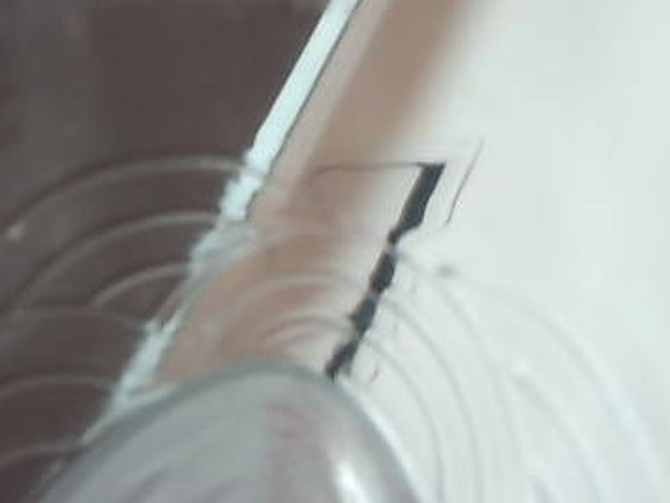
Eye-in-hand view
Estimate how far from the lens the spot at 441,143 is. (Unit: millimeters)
359
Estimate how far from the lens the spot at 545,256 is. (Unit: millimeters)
285
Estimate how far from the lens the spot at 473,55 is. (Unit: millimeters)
379
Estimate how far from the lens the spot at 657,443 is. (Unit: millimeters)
223
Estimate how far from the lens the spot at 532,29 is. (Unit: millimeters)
356
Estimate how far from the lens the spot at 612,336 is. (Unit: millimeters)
249
